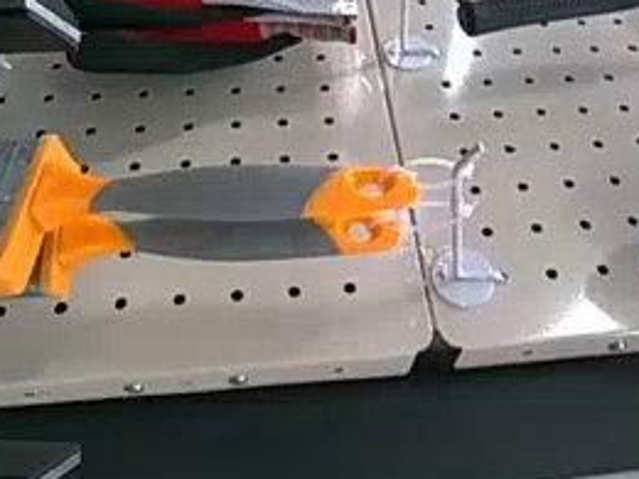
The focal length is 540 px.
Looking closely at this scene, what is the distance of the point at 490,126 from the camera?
337 mm

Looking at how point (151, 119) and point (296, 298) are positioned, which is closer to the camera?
point (296, 298)

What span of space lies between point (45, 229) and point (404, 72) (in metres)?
0.252

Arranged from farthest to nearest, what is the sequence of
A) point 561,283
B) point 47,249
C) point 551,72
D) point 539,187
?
point 551,72
point 539,187
point 561,283
point 47,249

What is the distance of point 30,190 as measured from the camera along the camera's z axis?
19.3cm

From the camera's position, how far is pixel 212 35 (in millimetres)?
296

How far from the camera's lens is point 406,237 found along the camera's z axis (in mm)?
294

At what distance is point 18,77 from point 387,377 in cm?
29.8

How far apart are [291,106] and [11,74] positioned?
0.599ft

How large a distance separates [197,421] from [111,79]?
223 millimetres

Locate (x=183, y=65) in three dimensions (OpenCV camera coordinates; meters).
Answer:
(-0.073, -0.093, 0.288)

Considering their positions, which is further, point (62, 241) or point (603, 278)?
point (603, 278)

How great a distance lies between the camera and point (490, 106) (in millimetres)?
346

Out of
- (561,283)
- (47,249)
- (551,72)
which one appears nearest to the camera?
(47,249)

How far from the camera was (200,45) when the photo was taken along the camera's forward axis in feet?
0.968

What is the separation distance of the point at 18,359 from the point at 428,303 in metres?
0.202

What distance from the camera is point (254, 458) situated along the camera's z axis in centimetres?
26.3

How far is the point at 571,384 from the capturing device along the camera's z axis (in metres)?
0.280

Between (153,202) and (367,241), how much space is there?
0.086 meters

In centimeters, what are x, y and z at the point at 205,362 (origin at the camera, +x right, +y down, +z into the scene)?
(-5.5, 5.9, 25.7)

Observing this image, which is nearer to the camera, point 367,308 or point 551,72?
point 367,308

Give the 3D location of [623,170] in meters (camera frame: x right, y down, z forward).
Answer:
(0.186, -0.042, 0.320)

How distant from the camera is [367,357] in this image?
261 millimetres
